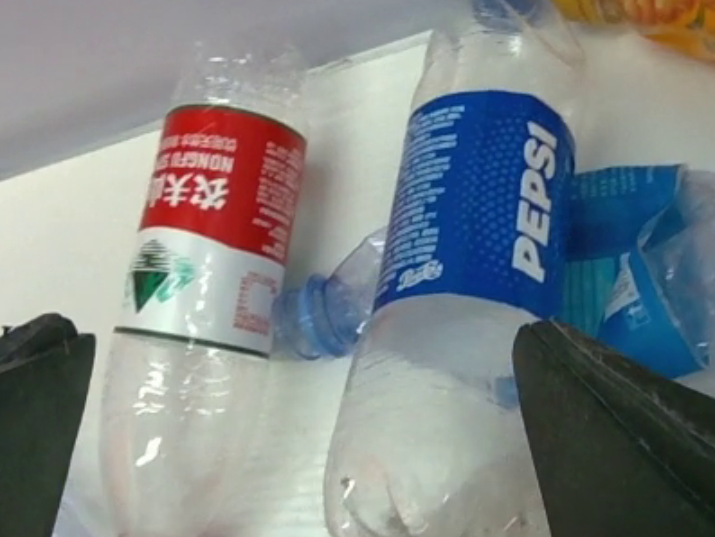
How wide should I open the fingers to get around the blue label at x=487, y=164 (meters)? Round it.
0.05
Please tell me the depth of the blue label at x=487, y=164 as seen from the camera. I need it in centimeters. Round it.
24
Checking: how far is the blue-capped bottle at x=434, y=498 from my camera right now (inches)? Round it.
8
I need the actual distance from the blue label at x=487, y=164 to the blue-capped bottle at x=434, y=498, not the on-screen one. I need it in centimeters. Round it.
10
